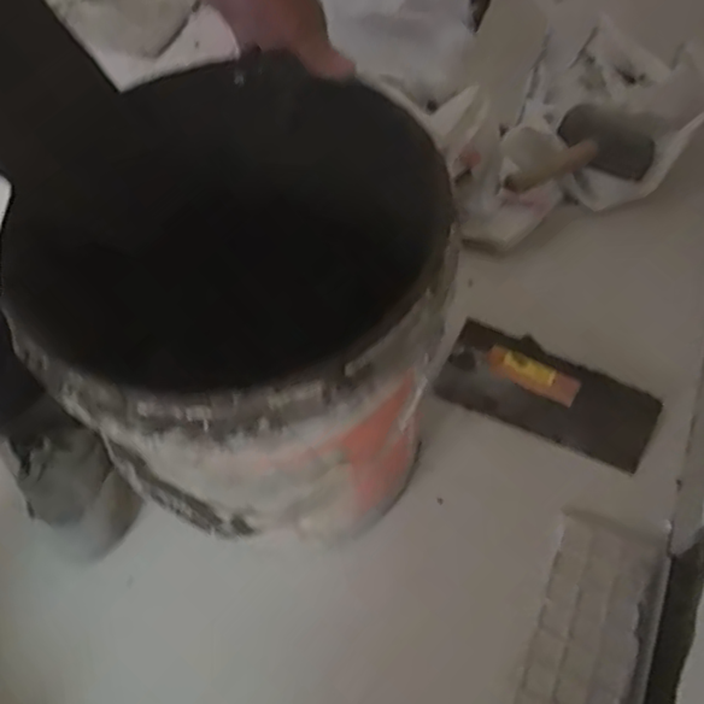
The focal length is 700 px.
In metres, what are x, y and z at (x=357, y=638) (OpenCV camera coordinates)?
(0.006, 0.301, 0.738)

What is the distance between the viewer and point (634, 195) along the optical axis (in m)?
0.856

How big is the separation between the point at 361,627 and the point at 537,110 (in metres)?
0.682

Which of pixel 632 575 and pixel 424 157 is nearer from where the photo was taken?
pixel 424 157

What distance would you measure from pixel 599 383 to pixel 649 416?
0.189 feet

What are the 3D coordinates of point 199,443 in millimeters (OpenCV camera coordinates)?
(-91, 54, 418)

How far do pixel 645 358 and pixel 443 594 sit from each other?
37.3 cm

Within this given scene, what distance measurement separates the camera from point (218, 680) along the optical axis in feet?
2.365

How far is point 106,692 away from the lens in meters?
0.695

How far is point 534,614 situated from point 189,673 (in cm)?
35.3

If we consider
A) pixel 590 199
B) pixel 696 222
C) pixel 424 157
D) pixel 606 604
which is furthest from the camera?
pixel 590 199

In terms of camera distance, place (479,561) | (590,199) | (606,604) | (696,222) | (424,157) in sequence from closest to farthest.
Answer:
(424,157), (606,604), (479,561), (696,222), (590,199)

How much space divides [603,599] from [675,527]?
0.106m

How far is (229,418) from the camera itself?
40.4 centimetres

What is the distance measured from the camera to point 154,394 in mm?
405

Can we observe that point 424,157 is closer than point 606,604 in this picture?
Yes

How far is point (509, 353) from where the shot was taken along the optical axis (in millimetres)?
724

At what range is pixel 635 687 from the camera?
618 millimetres

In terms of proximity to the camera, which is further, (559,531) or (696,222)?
(696,222)

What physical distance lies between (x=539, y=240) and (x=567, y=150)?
0.383 feet

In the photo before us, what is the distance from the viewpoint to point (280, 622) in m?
0.746

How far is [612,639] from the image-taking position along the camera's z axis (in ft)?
2.060

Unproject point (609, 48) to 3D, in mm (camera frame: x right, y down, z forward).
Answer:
(368, -434, 1004)
